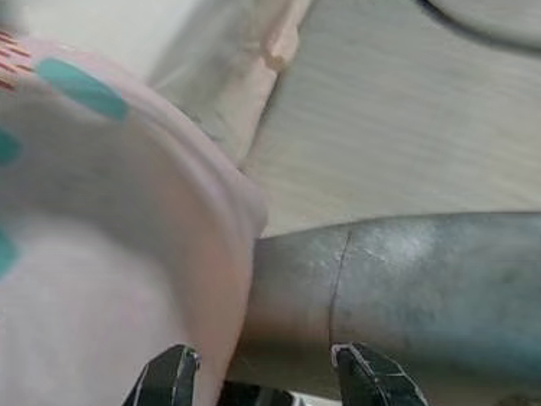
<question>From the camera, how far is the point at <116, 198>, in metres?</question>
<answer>0.190 metres</answer>
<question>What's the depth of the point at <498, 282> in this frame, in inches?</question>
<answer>9.6 inches</answer>
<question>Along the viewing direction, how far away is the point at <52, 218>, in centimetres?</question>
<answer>17.0 centimetres</answer>
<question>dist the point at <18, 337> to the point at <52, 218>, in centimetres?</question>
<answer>3.9 centimetres</answer>
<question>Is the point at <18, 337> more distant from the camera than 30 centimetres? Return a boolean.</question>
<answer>False</answer>
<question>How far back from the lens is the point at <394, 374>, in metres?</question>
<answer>0.094 metres</answer>
